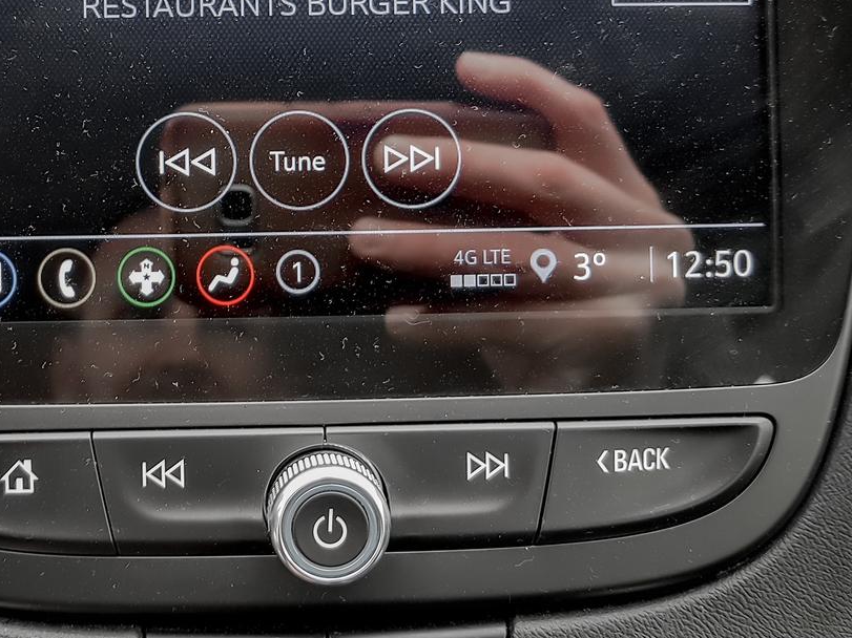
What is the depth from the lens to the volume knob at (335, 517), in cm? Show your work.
Edges: (327, 449), (327, 585)
Real size across the view ≈ 2.5 cm
Size in the image = 585 - 449 = 136 px
Focal length ≈ 1010 px
Distance from the camera = focal length * real size / size in the image = 1010 * 2.5 / 136 = 18.6 cm
